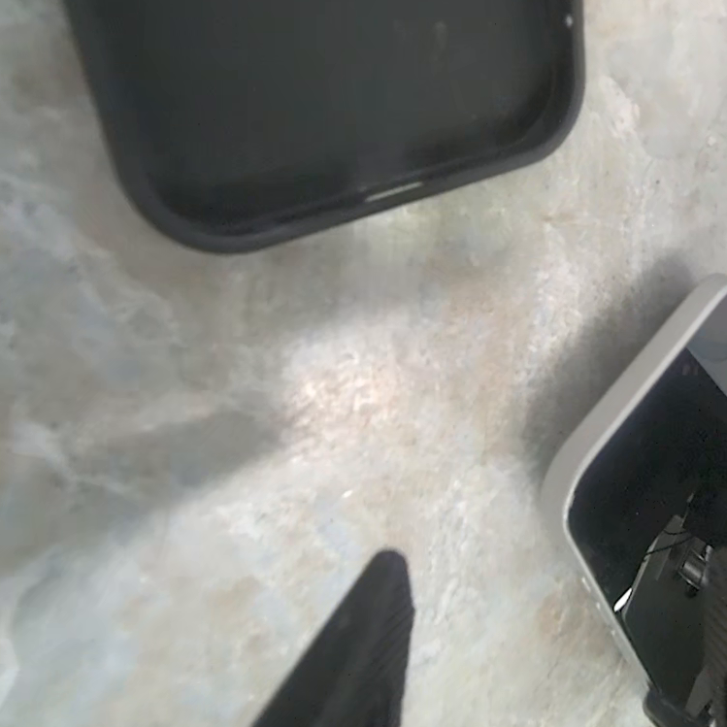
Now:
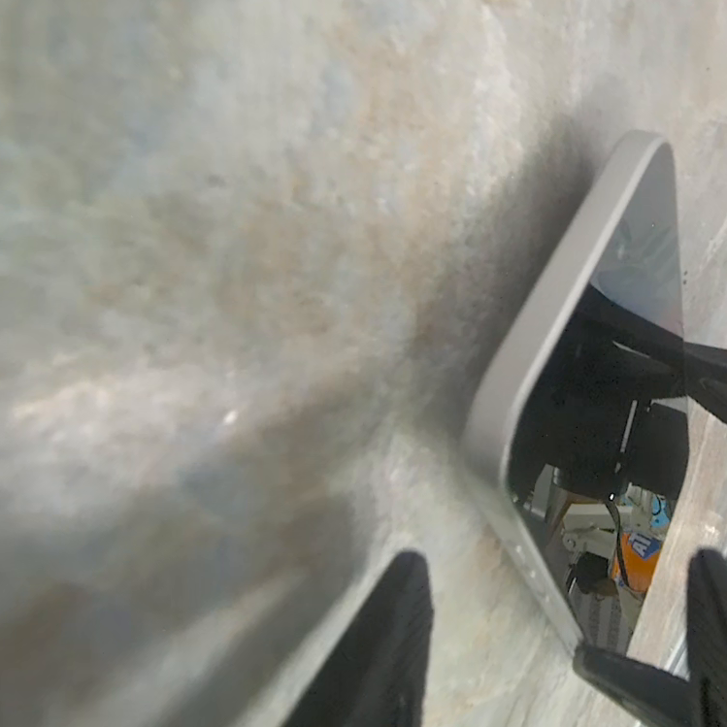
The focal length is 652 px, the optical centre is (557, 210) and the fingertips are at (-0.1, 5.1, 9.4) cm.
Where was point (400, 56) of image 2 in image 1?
[476, 268]
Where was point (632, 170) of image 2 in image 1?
[697, 314]
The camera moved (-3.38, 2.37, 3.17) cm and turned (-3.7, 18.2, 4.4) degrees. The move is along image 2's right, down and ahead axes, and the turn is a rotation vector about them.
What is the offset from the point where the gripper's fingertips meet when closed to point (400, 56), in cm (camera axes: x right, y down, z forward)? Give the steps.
In image 1: (476, 268)
Lens distortion: small, but non-square pixels can throw off triangulation
Depth by eye ≈ 8.4 cm
Right of the camera ≈ -2.0 cm
Down from the camera ≈ -1.8 cm
Offset = (right, down, depth) − fingertips = (-2.0, -1.8, 8.4) − (-0.1, 5.1, 9.4) = (-1.9, -6.9, -1.0) cm
Between the fingers? no
